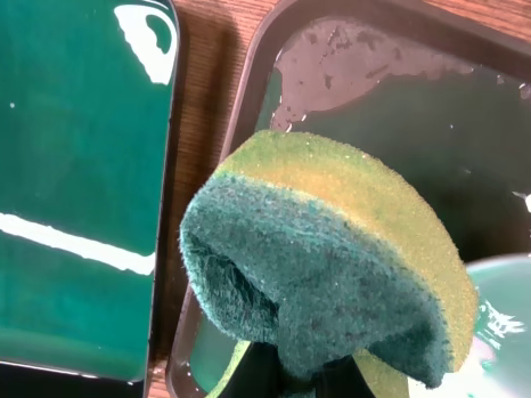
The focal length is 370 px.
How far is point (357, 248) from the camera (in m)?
0.07
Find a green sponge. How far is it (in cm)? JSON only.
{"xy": [328, 277], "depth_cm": 6.8}
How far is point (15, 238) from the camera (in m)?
0.23
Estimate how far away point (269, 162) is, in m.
0.07
